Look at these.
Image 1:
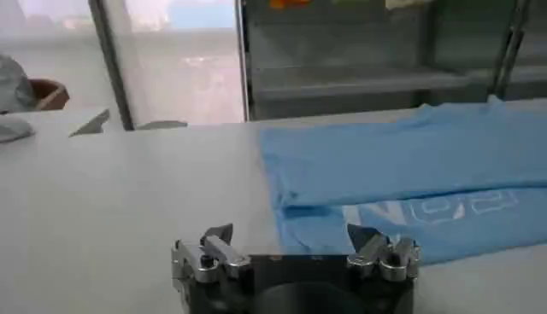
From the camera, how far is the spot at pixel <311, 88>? 106.7 centimetres
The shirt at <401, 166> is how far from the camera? 37.2 centimetres
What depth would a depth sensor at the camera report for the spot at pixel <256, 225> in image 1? 27.8 centimetres
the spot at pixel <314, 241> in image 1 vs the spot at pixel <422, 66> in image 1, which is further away the spot at pixel <422, 66> in image 1
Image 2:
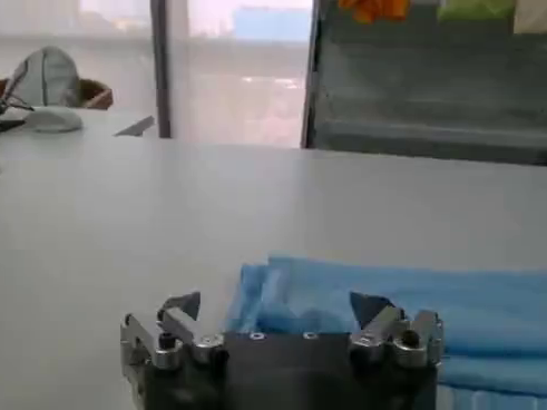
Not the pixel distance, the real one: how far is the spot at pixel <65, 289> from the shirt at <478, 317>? 30.1 centimetres
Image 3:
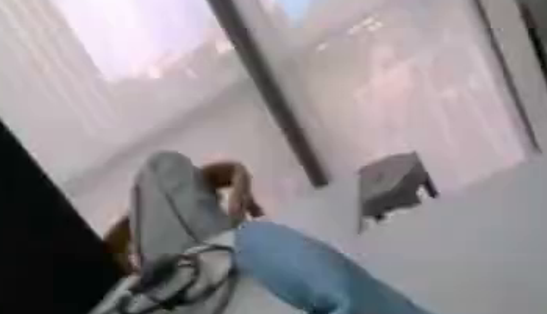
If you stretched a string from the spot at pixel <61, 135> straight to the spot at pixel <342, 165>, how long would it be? 108.4 centimetres
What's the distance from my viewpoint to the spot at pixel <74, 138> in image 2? 62.8 centimetres
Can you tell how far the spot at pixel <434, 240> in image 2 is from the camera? 36.9 centimetres
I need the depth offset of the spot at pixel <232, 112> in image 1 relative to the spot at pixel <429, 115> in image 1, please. 111.4 centimetres
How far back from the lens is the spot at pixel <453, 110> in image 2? 135.0 centimetres
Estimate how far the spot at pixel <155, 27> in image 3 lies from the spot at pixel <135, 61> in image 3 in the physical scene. 14.9 centimetres
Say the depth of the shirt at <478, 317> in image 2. 26.5 centimetres
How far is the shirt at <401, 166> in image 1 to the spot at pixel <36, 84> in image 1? 157.2 centimetres
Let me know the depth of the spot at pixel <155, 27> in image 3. 181.7 centimetres
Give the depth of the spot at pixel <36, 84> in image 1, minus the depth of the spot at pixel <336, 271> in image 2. 95.6 centimetres
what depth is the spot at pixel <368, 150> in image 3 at 181.0 centimetres
